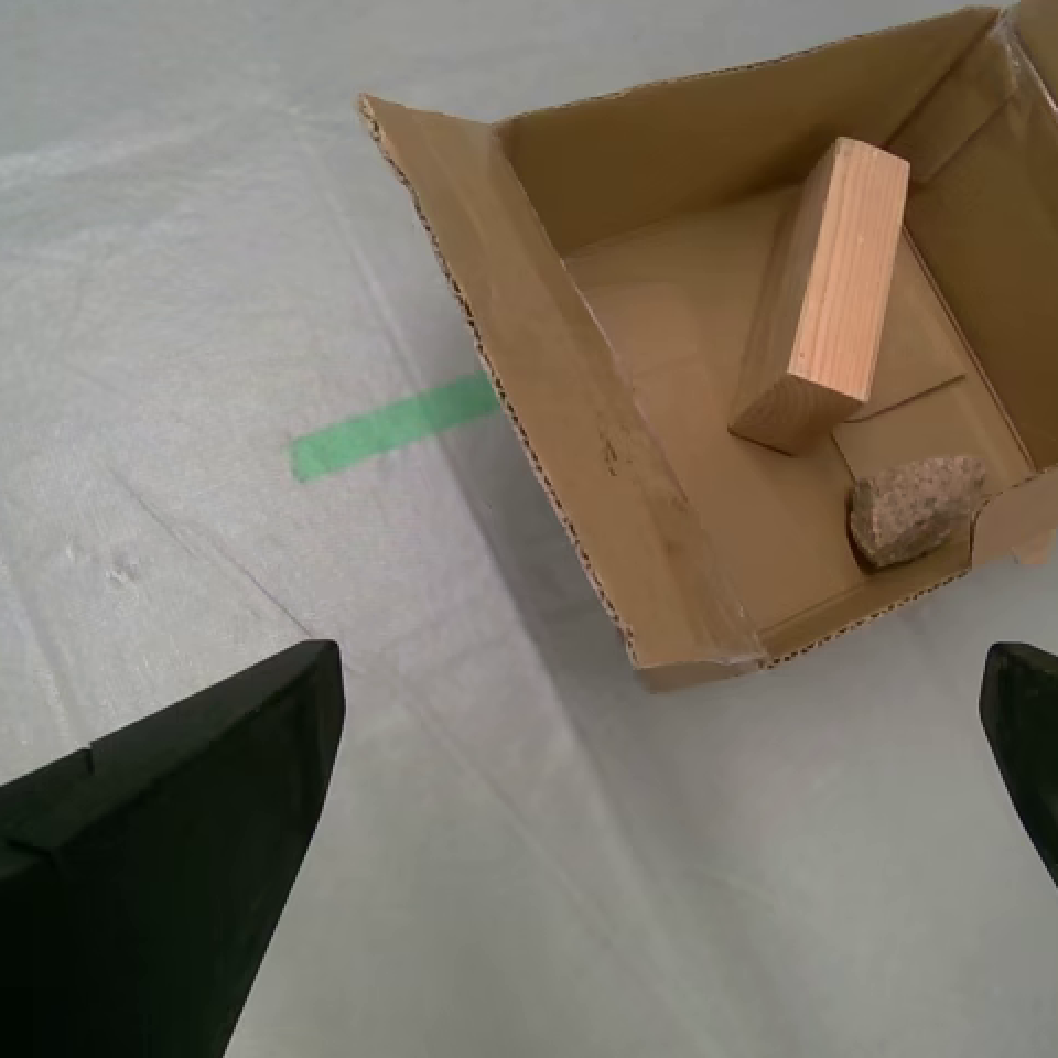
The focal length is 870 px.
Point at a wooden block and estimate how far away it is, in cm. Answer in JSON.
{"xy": [814, 340], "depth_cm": 34.7}
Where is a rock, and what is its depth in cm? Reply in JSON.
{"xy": [907, 508], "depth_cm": 38.4}
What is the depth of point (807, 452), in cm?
40.7
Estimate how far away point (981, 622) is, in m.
0.410
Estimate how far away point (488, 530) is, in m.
0.369
